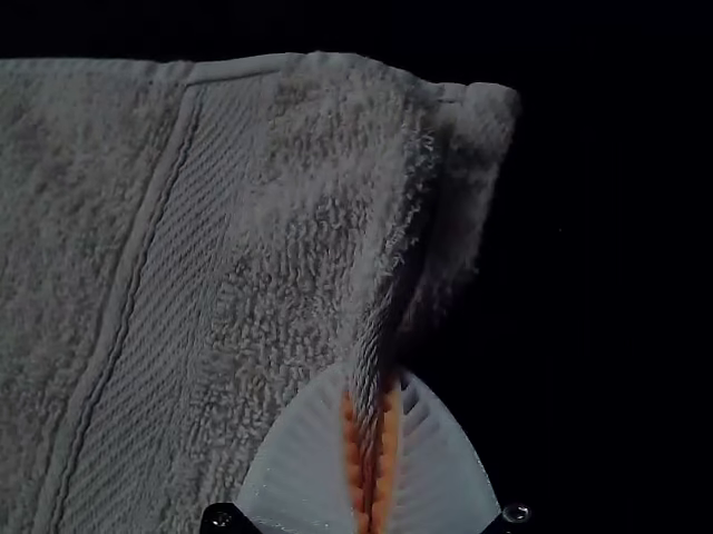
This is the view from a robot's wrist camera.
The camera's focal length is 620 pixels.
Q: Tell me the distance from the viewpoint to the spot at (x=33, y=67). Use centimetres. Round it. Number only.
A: 20
